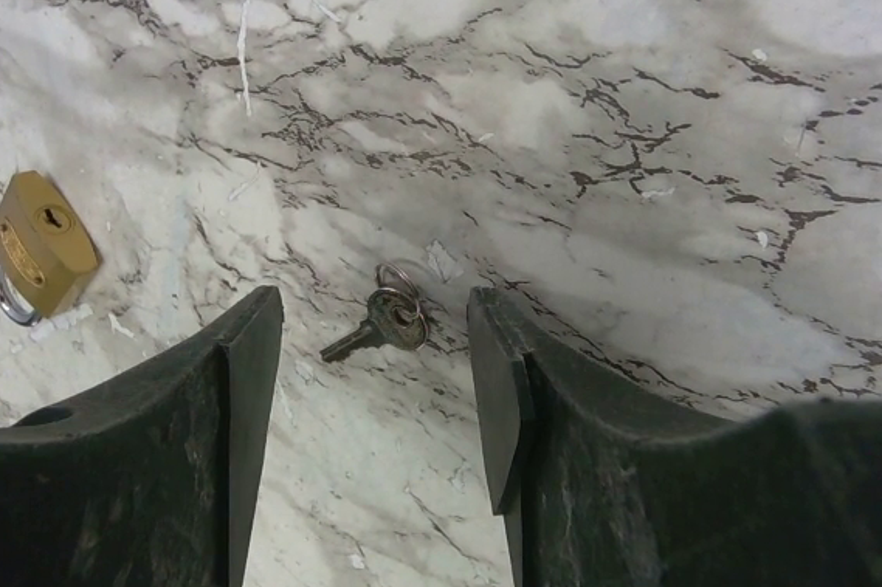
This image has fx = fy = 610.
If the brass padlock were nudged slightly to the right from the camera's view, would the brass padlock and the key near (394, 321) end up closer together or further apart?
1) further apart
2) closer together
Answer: 2
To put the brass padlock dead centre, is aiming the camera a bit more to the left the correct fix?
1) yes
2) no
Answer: 1
